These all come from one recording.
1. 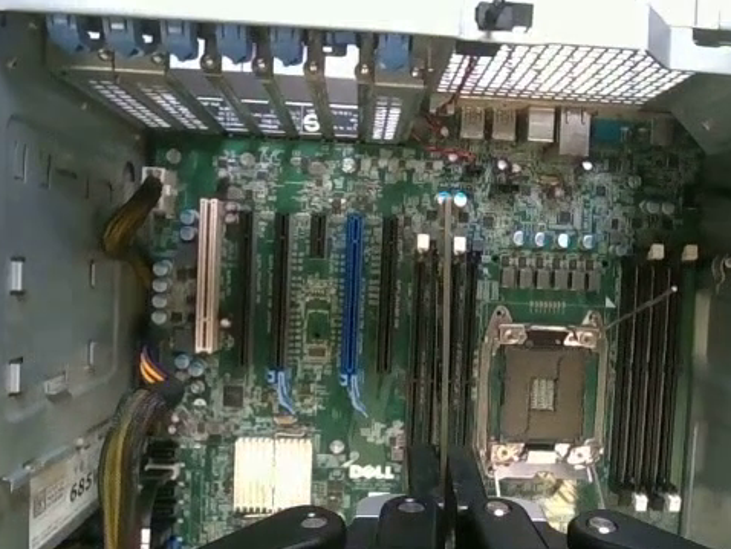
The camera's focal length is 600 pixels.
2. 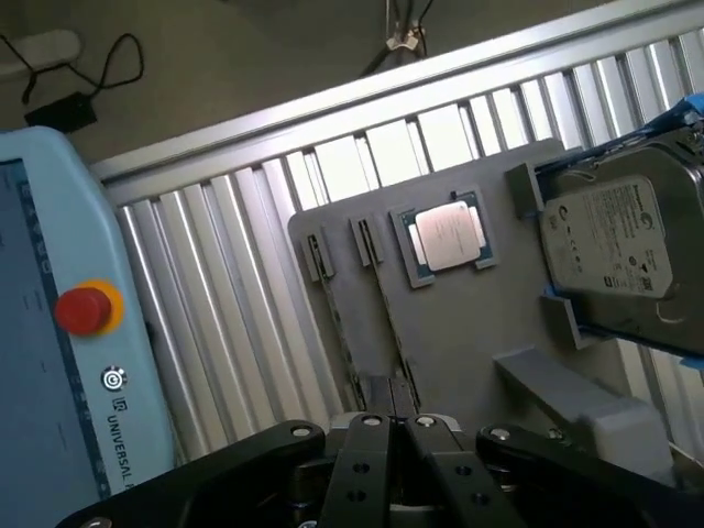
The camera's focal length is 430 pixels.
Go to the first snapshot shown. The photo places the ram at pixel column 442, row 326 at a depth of 13.9 inches.
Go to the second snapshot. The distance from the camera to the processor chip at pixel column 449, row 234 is 11.9 inches.
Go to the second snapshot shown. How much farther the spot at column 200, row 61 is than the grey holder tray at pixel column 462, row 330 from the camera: 33.4 inches.
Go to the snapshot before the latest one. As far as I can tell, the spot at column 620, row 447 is 14.0 inches from the camera.
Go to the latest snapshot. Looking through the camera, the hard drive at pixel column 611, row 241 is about 9.1 inches away.
